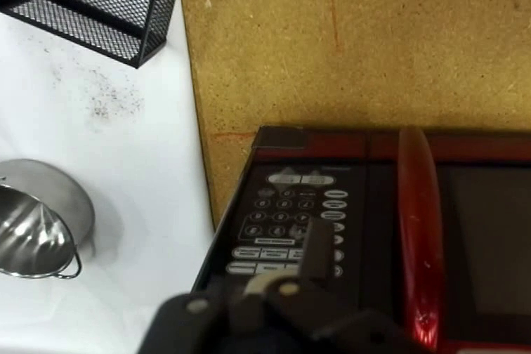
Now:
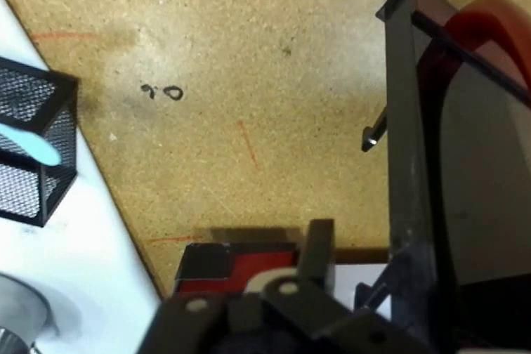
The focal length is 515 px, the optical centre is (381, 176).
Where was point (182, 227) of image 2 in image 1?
[250, 120]
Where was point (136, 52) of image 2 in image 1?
out of view
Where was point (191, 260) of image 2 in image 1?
[267, 135]
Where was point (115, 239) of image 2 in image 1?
[182, 129]
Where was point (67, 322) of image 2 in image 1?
[106, 240]
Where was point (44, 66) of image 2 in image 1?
out of view
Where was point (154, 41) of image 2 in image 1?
out of view
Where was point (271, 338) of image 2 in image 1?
on the gripper
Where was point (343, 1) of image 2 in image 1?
out of view
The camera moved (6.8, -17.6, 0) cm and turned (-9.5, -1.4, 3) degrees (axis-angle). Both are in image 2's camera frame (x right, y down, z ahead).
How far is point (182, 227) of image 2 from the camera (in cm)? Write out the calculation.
Match in image 1: (250, 120)
Lens distortion: small
Without the rotation = (250, 120) rotated by (9.5, 1.4, -3) degrees = (254, 39)
Shift in y = 39 - 227 = -188 px
Pixels from centre = 39 - 176 = -137 px
Depth = (focal length * move down - pixels from centre * move ahead) / shift = (515 * (-17.6) - (-137) * 0) / (-188) = (-9064 - 0) / (-188) = -9064 / (-188) = 48.2 cm
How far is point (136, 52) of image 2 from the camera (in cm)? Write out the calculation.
Match in image 1: out of view, so can't triangulate
Depth ~ 35.5 cm
